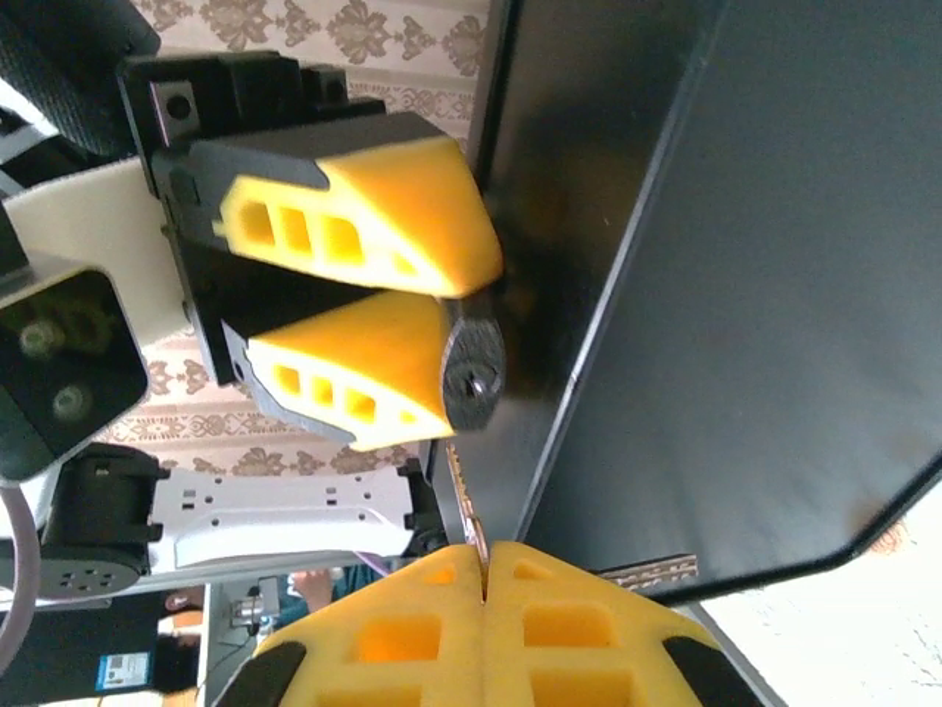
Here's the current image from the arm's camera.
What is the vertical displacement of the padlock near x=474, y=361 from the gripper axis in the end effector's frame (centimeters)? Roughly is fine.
up: 2 centimeters
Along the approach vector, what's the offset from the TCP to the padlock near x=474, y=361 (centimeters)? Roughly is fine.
about 3 centimeters
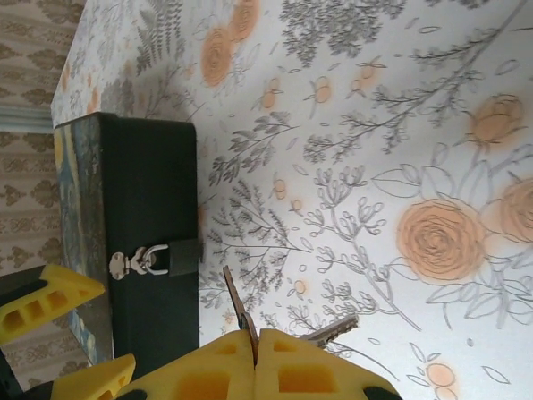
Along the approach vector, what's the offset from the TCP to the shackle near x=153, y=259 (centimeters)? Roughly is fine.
about 19 centimeters
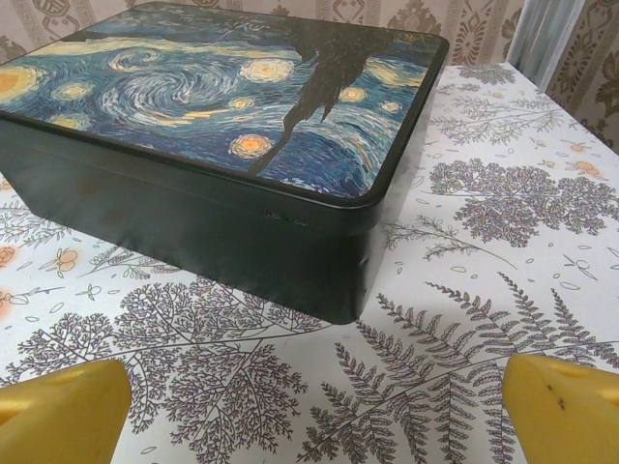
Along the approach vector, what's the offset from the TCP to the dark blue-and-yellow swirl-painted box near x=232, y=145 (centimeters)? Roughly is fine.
about 9 centimeters
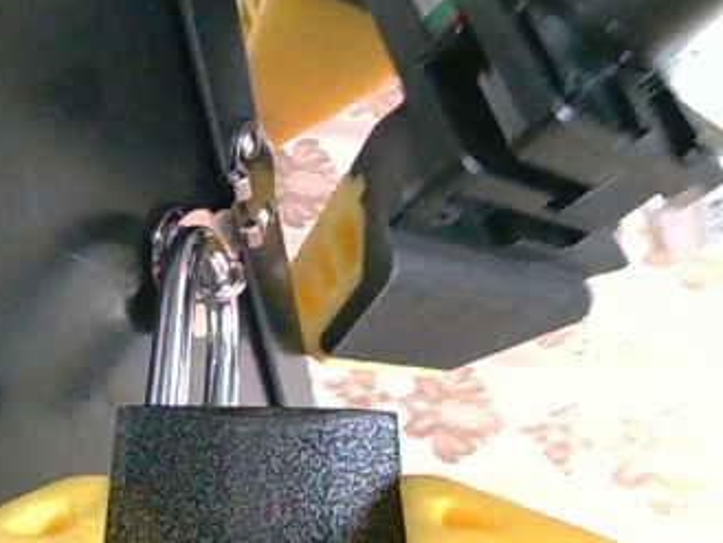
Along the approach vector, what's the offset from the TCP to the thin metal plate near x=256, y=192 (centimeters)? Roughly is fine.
about 6 centimeters
